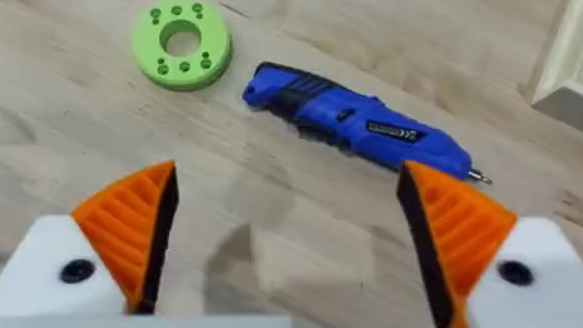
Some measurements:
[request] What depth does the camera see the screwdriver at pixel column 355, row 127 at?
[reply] Roughly 38.6 cm
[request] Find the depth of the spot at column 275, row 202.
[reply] Roughly 40.7 cm
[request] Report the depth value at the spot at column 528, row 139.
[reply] Roughly 43.8 cm
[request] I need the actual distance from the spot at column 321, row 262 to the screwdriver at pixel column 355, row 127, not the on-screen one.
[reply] Roughly 12.0 cm
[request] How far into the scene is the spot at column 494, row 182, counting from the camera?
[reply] Roughly 42.6 cm
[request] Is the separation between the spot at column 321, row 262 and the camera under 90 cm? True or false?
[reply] True
